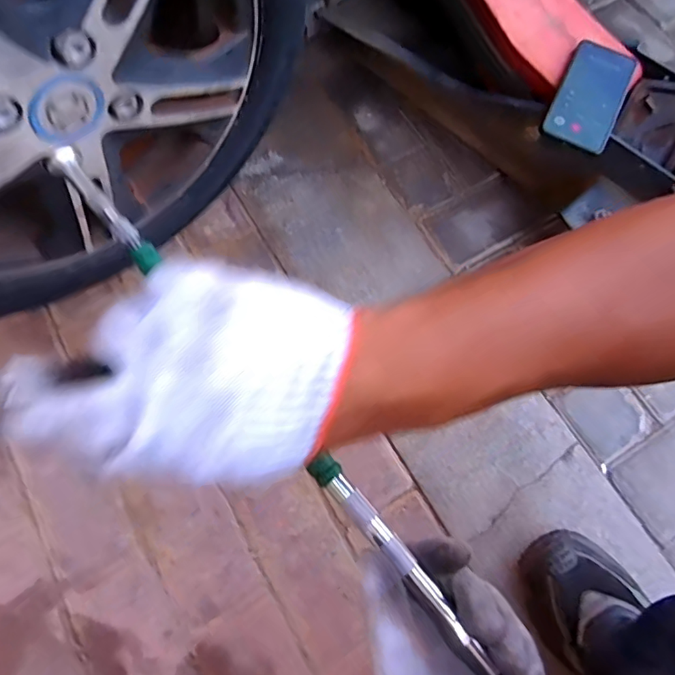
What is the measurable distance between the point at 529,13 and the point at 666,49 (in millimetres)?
399

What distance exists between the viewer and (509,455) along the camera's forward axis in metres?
0.636

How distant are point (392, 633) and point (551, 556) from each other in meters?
0.337

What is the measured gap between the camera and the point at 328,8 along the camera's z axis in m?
0.761

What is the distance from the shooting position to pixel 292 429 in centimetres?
22.5

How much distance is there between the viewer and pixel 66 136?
1.273 feet

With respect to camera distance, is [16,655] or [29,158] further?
[16,655]

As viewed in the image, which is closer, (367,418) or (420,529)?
(367,418)

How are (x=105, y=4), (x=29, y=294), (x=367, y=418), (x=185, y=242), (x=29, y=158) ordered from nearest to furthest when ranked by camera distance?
(x=367, y=418), (x=105, y=4), (x=29, y=158), (x=29, y=294), (x=185, y=242)

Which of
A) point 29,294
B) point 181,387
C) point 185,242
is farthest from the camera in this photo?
point 185,242

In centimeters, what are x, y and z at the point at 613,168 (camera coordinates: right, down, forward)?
(34.0, -21.3, 62.4)

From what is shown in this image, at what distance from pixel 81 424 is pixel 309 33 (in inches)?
30.31

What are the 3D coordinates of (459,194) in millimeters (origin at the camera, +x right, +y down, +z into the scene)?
(179, -215, 739)

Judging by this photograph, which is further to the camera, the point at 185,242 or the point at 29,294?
the point at 185,242

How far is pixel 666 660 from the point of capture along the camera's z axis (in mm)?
251

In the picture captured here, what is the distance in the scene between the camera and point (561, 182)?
69.1 cm

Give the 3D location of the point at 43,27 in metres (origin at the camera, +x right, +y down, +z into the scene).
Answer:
(-0.202, -0.214, 0.320)

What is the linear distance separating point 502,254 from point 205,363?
0.592 meters

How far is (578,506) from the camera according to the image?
2.053 feet

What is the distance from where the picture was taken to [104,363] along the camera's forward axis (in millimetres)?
208

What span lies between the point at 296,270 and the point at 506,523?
0.404 m

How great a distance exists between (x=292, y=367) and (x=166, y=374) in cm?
5.3

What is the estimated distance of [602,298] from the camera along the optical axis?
21.9cm
